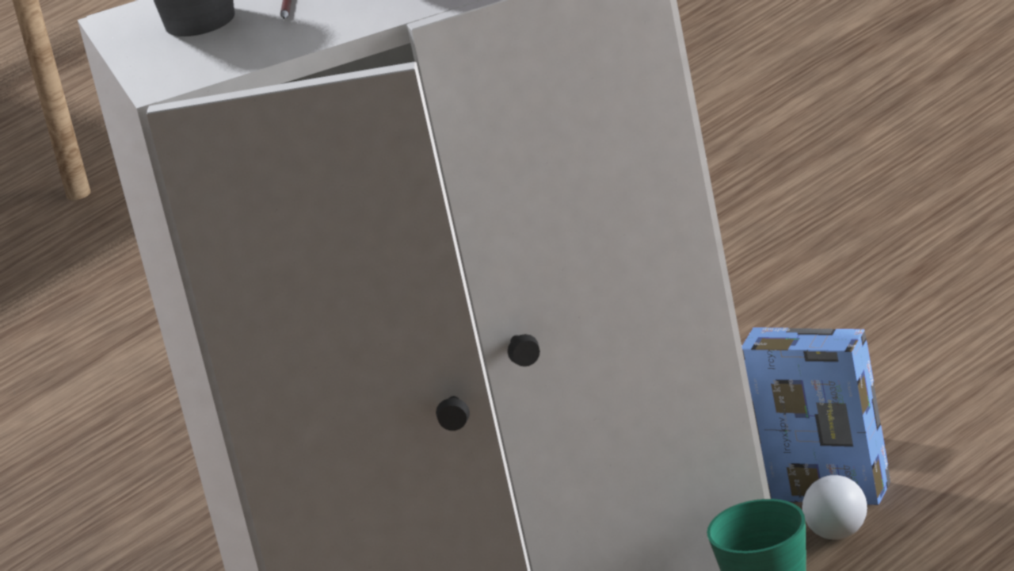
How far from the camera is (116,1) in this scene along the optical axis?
15.815 ft

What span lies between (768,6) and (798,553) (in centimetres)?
130.8

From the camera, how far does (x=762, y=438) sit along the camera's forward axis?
3416 millimetres

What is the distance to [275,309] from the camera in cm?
307.1

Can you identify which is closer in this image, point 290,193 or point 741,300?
point 290,193

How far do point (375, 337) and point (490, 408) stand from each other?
11.3 centimetres

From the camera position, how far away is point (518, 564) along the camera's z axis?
3.177 m

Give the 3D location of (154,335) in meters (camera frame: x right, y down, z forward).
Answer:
(-0.370, 0.052, 3.979)

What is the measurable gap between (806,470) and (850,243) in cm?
49.7

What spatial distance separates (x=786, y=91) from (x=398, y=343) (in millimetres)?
1218

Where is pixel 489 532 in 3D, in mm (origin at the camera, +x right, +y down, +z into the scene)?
(-14, 205, 3163)

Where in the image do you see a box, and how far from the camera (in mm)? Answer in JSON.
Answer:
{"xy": [815, 410], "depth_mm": 3379}

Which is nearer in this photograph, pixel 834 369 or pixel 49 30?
pixel 834 369

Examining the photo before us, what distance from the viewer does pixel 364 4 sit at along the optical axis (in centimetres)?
310.1

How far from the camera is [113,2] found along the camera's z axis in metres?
4.817

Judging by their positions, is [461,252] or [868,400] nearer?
[461,252]

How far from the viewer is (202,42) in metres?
3.096

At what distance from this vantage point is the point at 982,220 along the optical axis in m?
3.846
